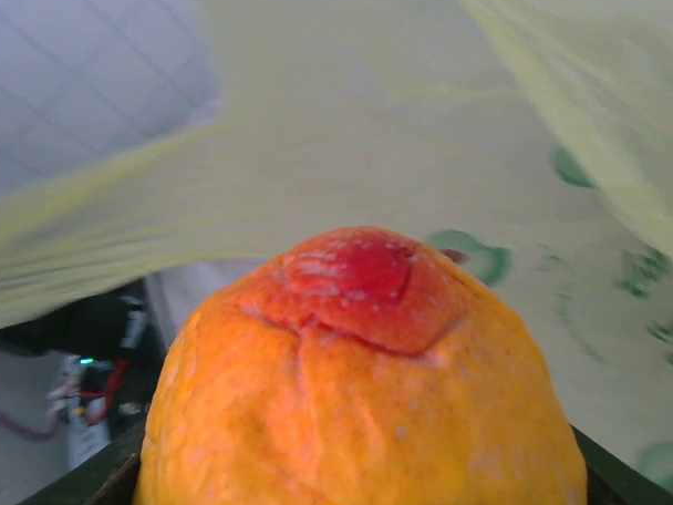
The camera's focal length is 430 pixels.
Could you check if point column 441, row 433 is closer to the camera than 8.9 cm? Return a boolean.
true
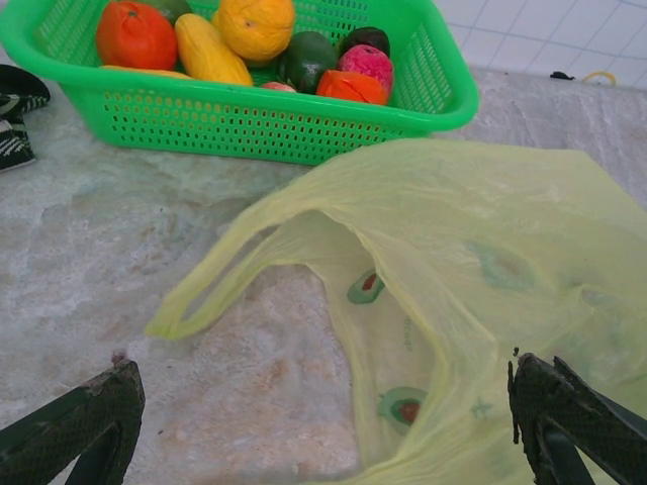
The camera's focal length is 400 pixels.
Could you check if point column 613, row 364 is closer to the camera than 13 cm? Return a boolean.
false
